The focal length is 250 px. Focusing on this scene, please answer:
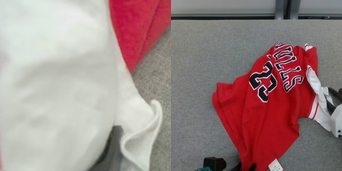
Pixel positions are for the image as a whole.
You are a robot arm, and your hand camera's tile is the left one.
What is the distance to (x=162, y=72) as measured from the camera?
0.112 meters

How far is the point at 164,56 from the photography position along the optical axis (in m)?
0.117

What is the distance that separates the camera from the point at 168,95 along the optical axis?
0.104m

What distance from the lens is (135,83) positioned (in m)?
0.110

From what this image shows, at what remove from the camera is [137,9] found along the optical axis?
0.101 m

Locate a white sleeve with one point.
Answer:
(53, 60)
